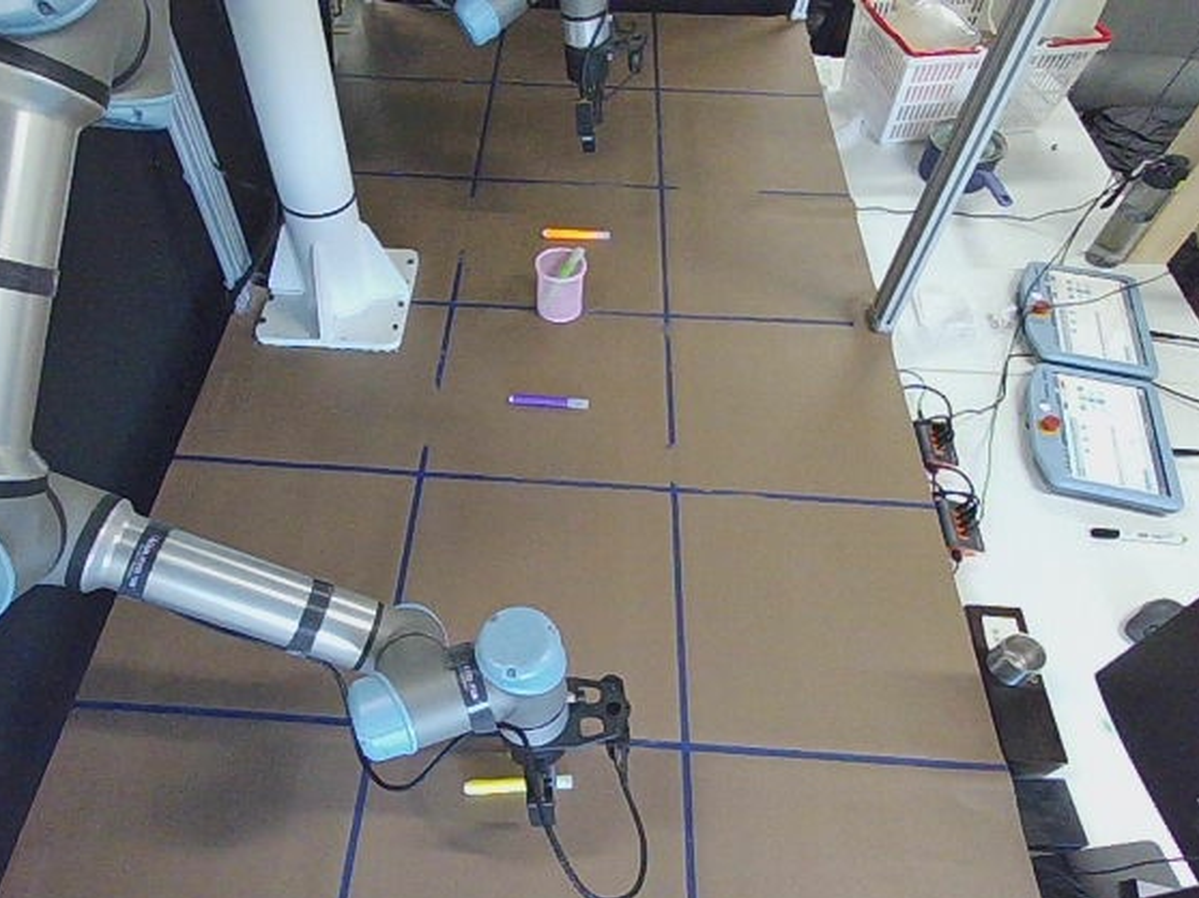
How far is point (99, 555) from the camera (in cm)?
71.8
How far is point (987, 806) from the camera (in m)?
0.962
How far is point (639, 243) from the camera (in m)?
1.584
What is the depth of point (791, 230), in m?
1.618
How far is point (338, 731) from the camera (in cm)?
102.0
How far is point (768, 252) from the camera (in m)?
1.577
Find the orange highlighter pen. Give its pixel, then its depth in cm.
(551, 233), 159.9 cm
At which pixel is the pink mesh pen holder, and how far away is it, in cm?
(561, 301), 143.9 cm
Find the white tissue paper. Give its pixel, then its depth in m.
(931, 306), 1.625 m
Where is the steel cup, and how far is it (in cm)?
(1013, 658), 108.3 cm
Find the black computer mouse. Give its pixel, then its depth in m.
(1146, 617), 1.199 m
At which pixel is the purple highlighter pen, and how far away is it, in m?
(570, 402), 1.336 m
